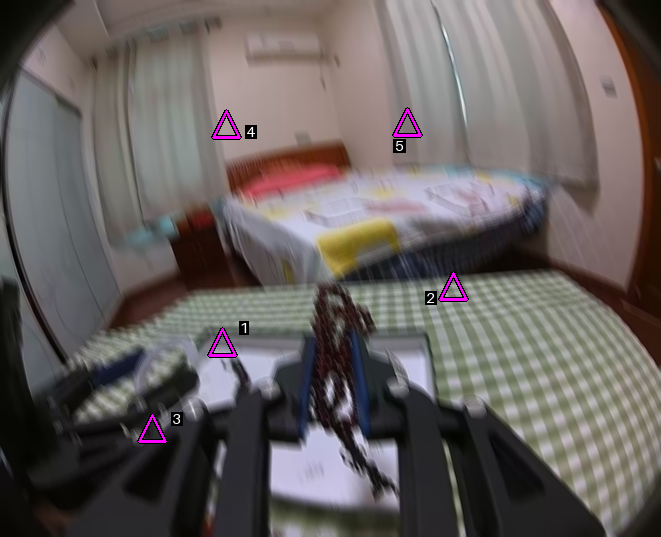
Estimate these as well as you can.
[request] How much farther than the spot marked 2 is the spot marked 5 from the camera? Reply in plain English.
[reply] The camera's distance to the spot marked 5 is greater than its distance to the spot marked 2 by 125.4 cm.
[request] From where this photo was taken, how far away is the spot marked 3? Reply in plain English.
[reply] The depth of the spot marked 3 is 8.1 cm.
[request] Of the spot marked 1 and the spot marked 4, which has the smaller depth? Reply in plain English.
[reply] Looking at the spot marked 1 and the spot marked 4, the camera sits closer to the spot marked 1.
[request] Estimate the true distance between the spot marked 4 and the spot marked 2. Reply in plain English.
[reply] The vector from the spot marked 4 to the spot marked 2 has a length of 258.0 cm.
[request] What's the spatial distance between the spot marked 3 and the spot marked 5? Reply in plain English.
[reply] Taking depth into account, the spot marked 3 and the spot marked 5 are 220.0 cm apart.
